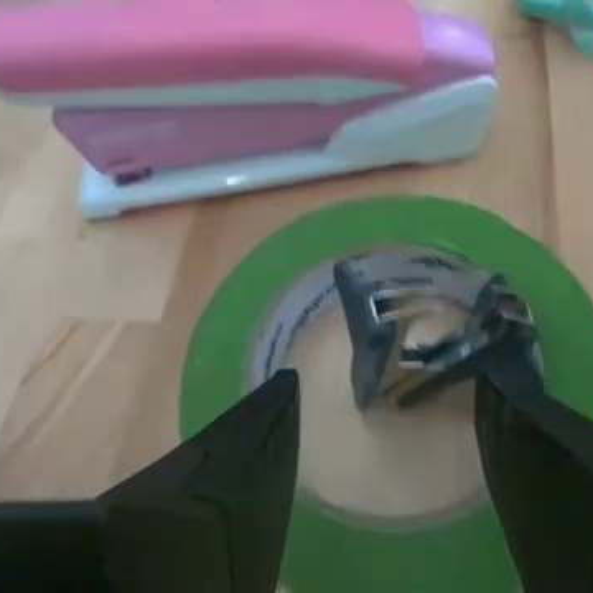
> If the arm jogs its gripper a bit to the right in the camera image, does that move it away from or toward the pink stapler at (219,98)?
away from
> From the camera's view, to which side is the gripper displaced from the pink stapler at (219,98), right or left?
right
